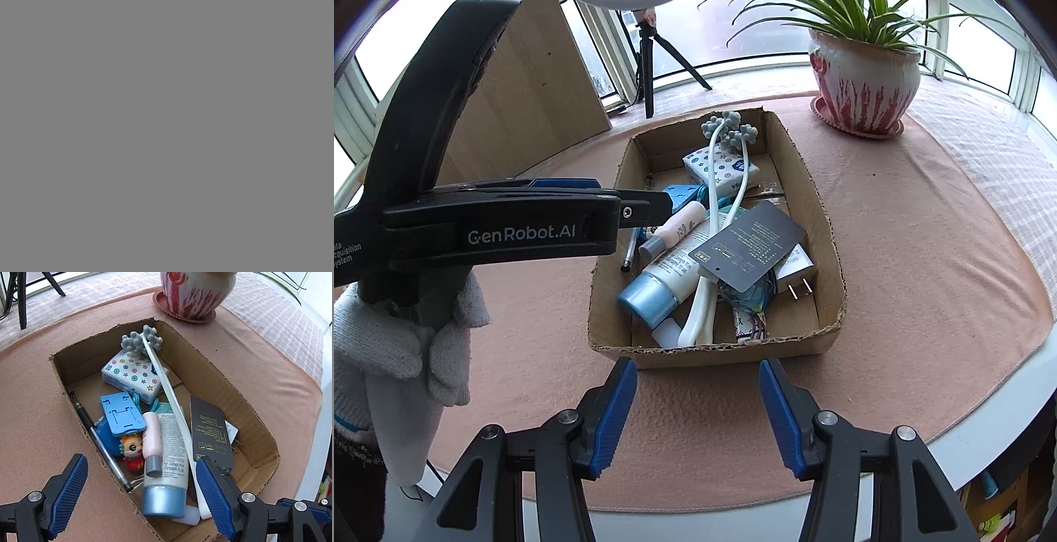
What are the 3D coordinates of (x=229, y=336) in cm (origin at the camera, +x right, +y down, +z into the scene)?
(14.7, -15.7, 40.6)

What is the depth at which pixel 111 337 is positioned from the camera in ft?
0.818

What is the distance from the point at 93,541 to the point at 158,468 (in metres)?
0.116

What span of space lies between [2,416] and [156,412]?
223mm

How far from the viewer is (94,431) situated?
0.684 ft

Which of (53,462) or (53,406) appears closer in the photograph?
(53,462)

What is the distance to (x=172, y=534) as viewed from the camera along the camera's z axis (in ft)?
0.619

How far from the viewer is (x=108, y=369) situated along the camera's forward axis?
0.792 feet

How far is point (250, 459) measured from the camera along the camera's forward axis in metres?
0.243

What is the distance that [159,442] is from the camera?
19.8 centimetres

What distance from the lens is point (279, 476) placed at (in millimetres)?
262

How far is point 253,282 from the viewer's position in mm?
754

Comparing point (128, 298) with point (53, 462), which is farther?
point (128, 298)

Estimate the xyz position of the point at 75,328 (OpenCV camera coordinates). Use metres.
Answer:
(-0.166, -0.149, 0.318)

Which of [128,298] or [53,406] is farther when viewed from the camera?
[128,298]

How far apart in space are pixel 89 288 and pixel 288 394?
54.0 cm

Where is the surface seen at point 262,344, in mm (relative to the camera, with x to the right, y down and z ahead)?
(247, -156, 431)

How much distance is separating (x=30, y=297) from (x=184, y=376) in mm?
450

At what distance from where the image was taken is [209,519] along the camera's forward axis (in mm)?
187

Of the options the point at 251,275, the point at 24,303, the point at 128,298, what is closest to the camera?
the point at 24,303

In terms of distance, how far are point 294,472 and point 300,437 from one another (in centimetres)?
7.8

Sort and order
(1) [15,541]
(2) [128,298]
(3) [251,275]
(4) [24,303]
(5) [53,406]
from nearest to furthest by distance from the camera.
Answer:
(1) [15,541]
(5) [53,406]
(4) [24,303]
(2) [128,298]
(3) [251,275]

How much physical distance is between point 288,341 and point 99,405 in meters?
0.574
